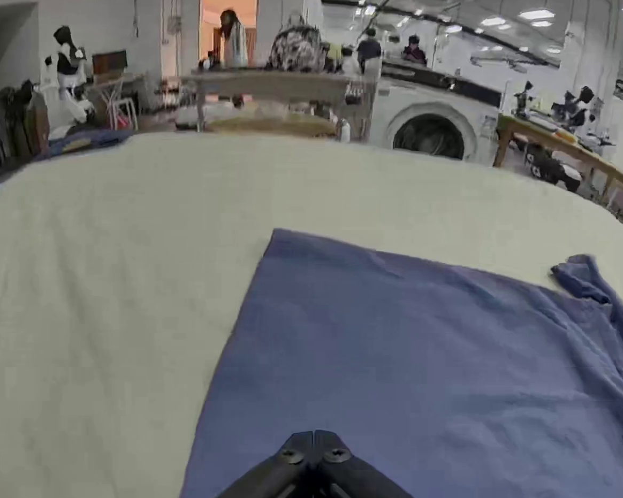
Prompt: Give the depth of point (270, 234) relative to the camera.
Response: 37.3 cm.

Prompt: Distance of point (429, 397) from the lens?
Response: 20.3 cm.

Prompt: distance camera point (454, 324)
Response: 27.2 cm.

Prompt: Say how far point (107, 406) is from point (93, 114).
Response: 378.4 cm.

